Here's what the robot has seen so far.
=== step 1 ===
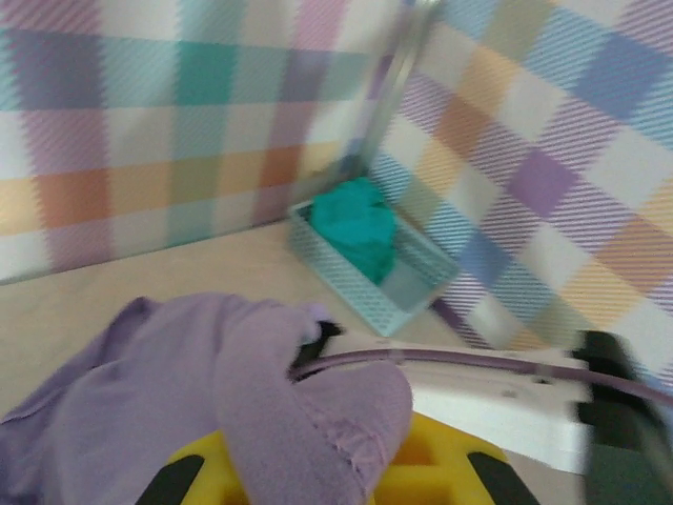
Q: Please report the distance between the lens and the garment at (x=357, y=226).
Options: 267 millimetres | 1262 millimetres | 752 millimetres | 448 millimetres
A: 752 millimetres
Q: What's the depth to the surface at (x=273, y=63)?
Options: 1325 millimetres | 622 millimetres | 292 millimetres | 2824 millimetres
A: 622 millimetres
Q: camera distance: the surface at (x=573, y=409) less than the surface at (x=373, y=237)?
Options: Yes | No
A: Yes
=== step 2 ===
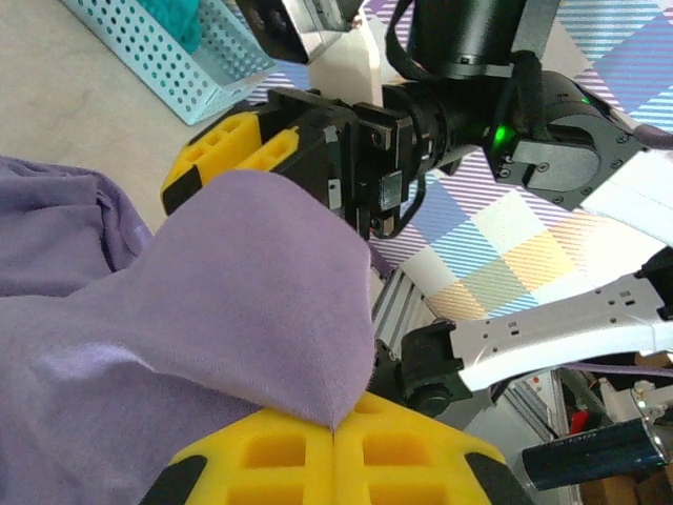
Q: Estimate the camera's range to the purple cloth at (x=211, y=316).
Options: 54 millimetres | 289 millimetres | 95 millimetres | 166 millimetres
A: 95 millimetres
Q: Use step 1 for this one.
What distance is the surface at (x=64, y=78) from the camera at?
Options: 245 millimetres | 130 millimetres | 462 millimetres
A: 462 millimetres
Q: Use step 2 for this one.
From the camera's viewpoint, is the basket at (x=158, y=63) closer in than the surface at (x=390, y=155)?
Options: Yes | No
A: No
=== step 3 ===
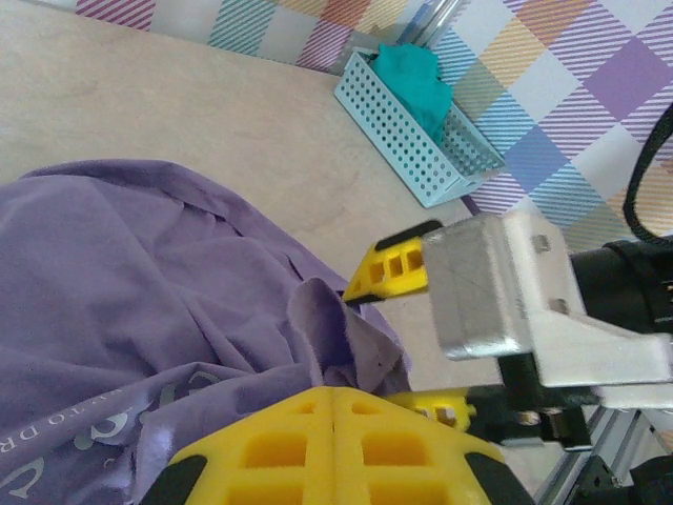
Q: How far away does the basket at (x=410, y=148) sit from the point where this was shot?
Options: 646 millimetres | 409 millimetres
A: 646 millimetres
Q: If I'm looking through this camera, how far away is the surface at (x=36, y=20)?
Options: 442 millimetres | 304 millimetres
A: 442 millimetres
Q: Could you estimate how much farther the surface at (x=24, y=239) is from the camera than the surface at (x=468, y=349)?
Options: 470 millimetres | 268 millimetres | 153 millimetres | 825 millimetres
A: 153 millimetres
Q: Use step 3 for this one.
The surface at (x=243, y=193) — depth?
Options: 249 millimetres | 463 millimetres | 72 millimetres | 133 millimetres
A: 463 millimetres
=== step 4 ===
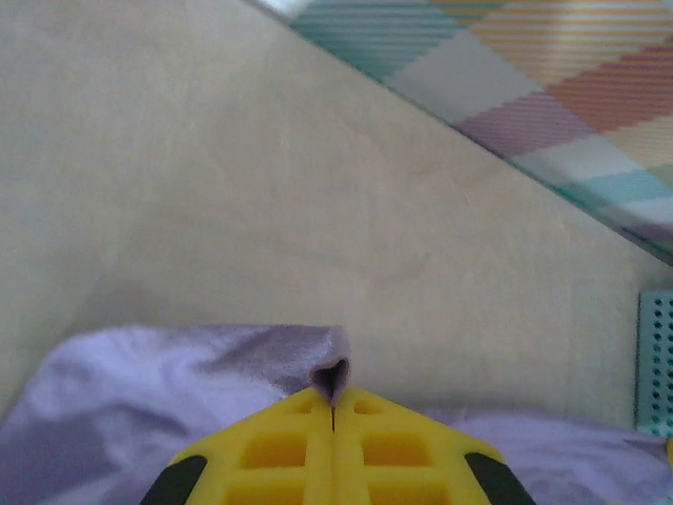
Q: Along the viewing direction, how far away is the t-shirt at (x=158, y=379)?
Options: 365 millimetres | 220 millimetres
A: 220 millimetres
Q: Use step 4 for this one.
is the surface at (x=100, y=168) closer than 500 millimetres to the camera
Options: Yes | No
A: Yes
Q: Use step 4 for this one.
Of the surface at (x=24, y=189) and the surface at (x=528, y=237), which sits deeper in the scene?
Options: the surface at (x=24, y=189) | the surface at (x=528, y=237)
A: the surface at (x=528, y=237)
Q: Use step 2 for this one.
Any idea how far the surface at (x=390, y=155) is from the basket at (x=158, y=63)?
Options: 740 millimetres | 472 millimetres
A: 472 millimetres
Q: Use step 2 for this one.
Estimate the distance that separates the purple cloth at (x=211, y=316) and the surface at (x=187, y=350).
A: 9 millimetres
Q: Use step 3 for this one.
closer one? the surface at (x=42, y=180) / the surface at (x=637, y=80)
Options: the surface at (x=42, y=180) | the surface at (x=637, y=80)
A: the surface at (x=42, y=180)
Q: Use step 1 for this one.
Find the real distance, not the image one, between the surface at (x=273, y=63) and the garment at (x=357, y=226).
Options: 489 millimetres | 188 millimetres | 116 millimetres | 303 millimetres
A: 303 millimetres
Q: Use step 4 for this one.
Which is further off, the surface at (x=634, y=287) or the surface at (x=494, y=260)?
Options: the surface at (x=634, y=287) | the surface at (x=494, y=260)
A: the surface at (x=634, y=287)
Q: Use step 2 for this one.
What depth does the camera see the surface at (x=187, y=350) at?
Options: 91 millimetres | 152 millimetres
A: 91 millimetres
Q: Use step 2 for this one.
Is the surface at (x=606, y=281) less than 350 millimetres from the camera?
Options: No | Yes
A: No
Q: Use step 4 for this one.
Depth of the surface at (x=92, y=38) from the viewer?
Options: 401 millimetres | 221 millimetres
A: 221 millimetres
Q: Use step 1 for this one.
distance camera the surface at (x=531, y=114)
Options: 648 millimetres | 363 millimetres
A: 648 millimetres
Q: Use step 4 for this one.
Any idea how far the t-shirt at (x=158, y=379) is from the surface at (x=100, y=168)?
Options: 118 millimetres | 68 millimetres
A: 118 millimetres
